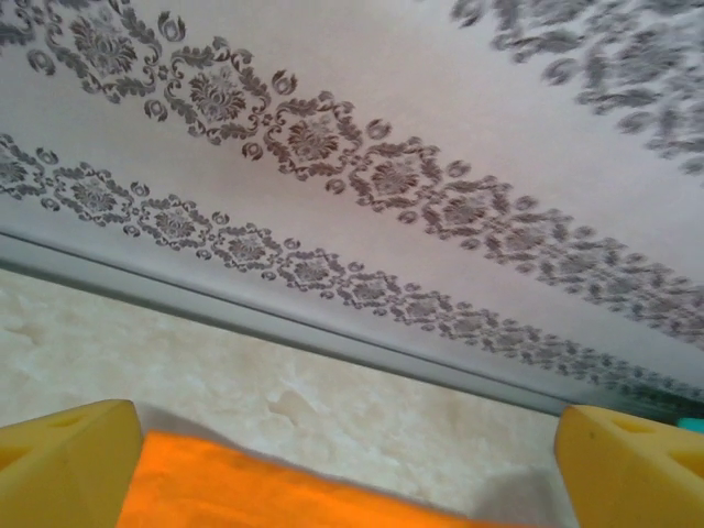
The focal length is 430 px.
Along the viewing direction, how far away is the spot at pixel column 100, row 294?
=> Roughly 14.2 in
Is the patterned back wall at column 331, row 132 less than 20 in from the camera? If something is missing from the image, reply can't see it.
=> Yes
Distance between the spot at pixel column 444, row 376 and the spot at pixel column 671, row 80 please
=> Roughly 14.2 in
